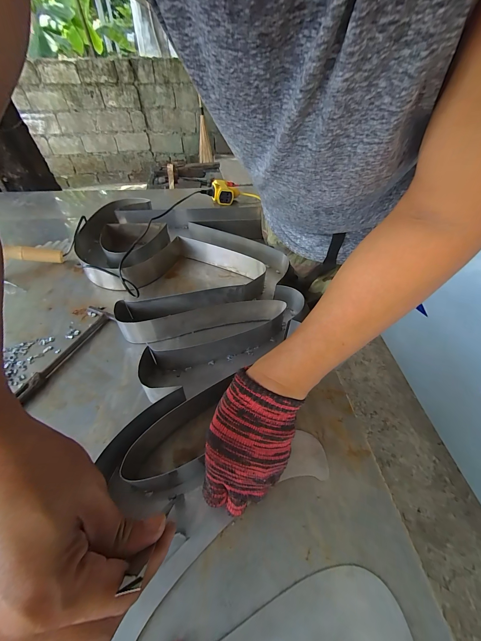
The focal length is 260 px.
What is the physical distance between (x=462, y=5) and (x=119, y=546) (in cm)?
33.6

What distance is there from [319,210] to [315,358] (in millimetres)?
187

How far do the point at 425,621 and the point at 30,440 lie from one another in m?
0.35

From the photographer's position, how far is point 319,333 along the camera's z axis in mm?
256

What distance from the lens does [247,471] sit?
0.818ft

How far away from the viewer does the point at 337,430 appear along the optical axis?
338 millimetres

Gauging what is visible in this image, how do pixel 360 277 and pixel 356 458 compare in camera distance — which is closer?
pixel 360 277

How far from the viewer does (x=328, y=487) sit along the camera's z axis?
0.29 m

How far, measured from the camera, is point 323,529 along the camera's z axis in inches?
10.58

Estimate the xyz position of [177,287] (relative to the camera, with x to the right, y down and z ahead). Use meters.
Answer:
(-0.127, -0.066, 0.525)

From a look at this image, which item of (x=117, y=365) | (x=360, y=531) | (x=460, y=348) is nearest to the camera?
(x=360, y=531)

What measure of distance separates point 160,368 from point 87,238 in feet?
1.35

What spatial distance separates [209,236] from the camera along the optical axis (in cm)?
59.6

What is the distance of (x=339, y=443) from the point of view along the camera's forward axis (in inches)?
12.84

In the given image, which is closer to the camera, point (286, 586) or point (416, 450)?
point (286, 586)

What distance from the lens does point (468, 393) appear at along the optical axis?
137.5 cm

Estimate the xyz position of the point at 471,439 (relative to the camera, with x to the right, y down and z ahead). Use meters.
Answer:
(1.168, 0.601, 1.305)

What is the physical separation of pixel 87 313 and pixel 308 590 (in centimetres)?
48.9

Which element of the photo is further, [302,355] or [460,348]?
[460,348]

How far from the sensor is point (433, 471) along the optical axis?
1.00 metres

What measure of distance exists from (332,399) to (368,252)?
0.21 m

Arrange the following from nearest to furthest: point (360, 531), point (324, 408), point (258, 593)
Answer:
point (258, 593), point (360, 531), point (324, 408)

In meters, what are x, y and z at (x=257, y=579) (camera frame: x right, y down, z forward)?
(0.016, 0.244, 0.243)
